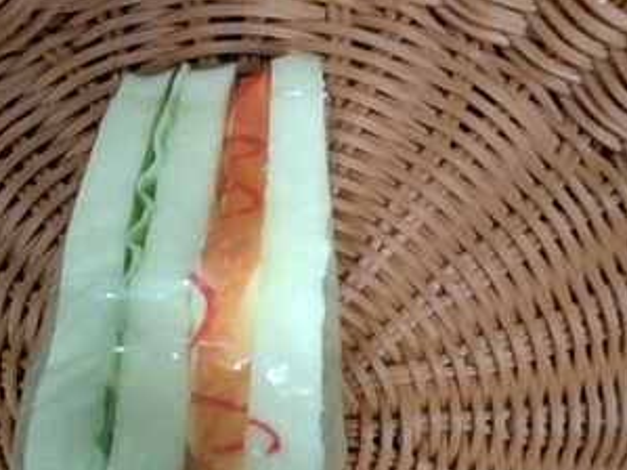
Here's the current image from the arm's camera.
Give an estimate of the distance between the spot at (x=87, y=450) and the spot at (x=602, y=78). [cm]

13.6 cm

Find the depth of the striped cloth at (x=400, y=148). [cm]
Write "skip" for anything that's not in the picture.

skip

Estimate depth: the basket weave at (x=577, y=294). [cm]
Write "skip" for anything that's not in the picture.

20.7 cm

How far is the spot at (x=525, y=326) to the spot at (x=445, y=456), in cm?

3.9 cm

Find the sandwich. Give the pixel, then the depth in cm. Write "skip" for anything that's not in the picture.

(x=177, y=441), 12.6 cm

